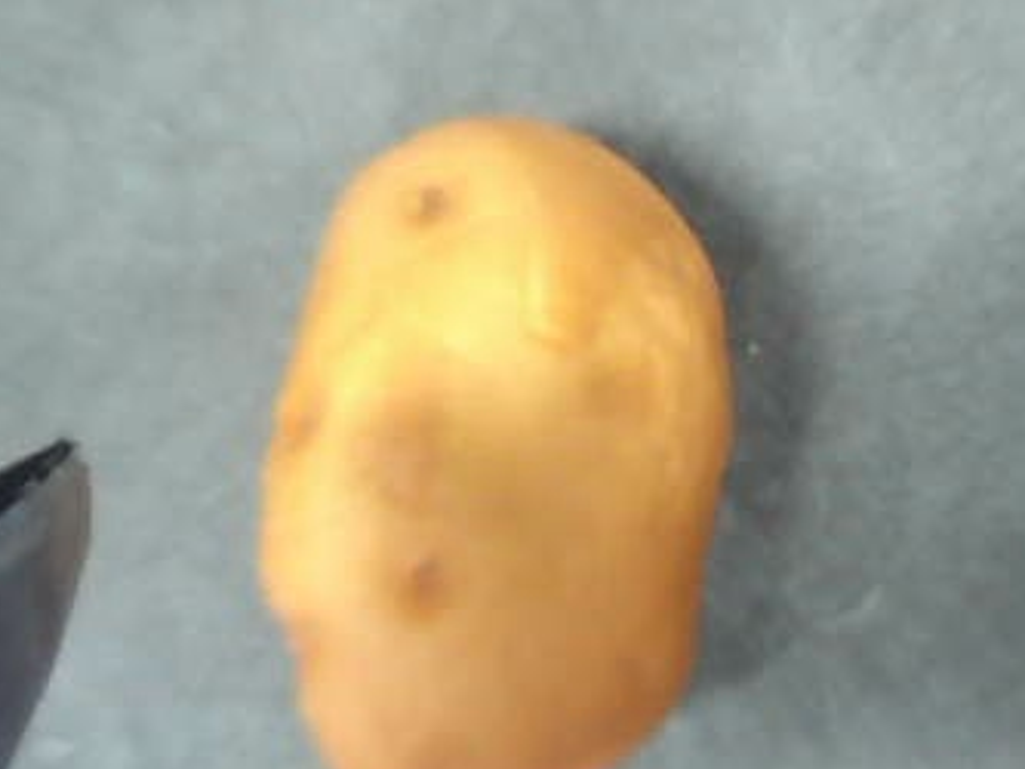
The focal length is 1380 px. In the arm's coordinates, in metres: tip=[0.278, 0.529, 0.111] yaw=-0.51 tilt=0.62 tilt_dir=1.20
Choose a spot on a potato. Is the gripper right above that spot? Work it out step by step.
Potato: at (500, 462)
Where the gripper would land: (620, 496)
Error right in the image ≈ -0.014 m
Error up in the image ≈ 0.003 m
Image right, in the arm's axes = (cos(yaw), sin(yaw)) = (cos(-0.51), sin(-0.51)) = (0.873, -0.488)
Image up, in the arm's axes = (-sin(yaw), cos(yaw)) = (0.488, 0.873)
Move = error right × image right + error up × image up = -0.014 × (0.873, -0.488) + 0.003 × (0.488, 0.873) = (-0.011, 0.009) m
New position = tip + move = (0.278, 0.529) + (-0.011, 0.009) = (0.267, 0.538) m
Length of the move = √((-0.011)² + 0.009²) = 0.014 m
Lined up (within 0.02 m)? 0.014 < 0.02, so yes
